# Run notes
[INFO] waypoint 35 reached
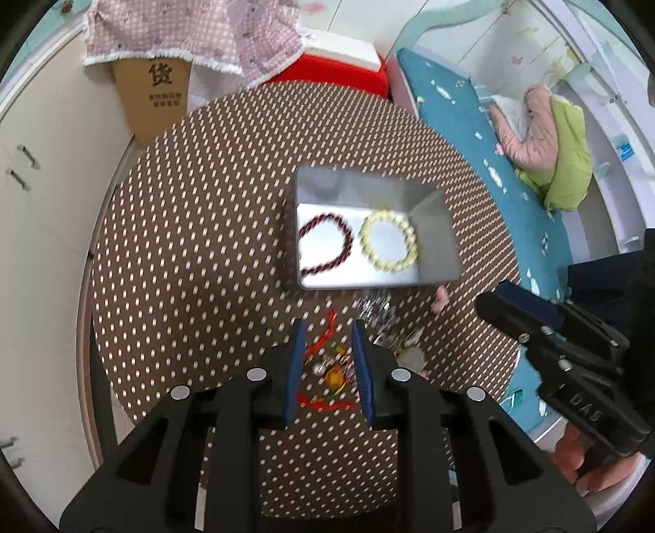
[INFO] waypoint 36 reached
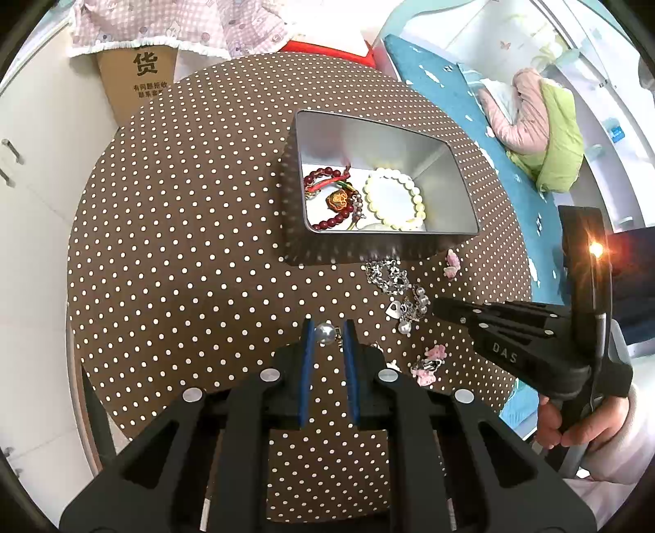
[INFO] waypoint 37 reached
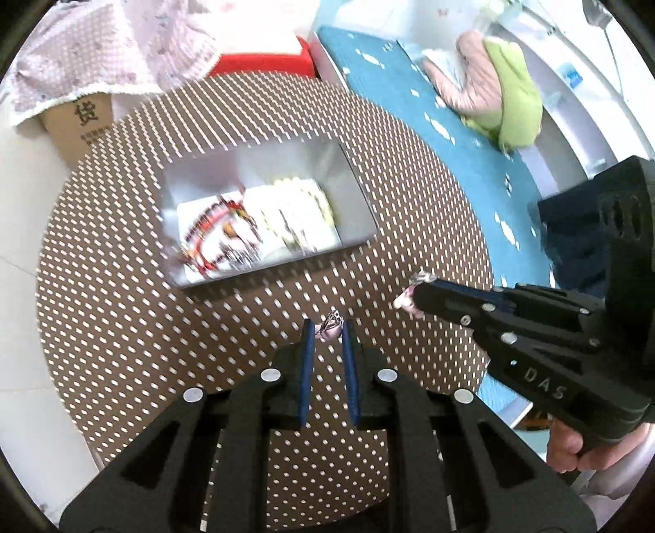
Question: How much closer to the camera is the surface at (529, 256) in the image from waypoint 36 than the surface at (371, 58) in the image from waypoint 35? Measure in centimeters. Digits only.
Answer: 13.2

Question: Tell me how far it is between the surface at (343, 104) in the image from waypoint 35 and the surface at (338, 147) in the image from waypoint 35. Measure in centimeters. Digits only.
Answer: 9.3

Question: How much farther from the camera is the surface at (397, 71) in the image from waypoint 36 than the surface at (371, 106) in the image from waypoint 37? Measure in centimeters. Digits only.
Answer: 52.2

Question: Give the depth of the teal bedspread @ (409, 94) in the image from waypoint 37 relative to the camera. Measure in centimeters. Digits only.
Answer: 90.8

